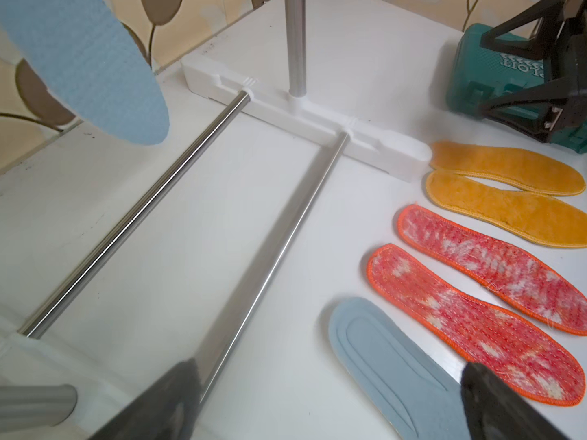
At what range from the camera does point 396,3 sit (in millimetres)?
649

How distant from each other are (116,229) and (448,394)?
1.280ft

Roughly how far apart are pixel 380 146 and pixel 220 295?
25.8 cm

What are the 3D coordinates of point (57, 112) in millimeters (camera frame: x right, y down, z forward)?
(-331, -143, 441)

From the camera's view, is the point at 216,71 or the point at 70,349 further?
the point at 216,71

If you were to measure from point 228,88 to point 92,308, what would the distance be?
307mm

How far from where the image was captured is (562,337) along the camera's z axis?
0.845ft

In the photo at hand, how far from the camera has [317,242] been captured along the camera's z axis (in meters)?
0.33

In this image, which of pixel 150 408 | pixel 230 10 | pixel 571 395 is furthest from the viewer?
pixel 230 10

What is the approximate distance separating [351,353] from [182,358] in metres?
0.16

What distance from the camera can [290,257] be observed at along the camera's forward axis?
0.32 m

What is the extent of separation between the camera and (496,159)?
0.37 m

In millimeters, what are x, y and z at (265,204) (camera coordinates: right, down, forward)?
(-32, -18, 355)

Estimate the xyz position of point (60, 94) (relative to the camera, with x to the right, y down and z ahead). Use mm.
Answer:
(-128, -65, 172)

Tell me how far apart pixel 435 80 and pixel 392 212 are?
0.970ft

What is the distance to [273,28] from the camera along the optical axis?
0.55 m

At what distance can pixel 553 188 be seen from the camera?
342mm

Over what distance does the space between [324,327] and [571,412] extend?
0.25 metres

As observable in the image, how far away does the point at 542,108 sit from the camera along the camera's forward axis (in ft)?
0.80

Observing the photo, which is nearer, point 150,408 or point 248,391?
point 150,408

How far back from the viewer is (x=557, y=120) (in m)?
0.24

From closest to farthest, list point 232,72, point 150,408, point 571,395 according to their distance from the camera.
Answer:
point 150,408 → point 571,395 → point 232,72

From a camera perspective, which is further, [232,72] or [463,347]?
[232,72]
